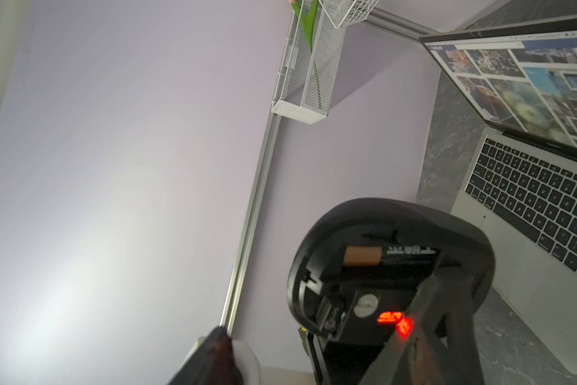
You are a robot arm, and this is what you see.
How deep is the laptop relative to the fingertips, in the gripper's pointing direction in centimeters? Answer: 28.6
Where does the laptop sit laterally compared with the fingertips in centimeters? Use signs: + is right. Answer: +31.9
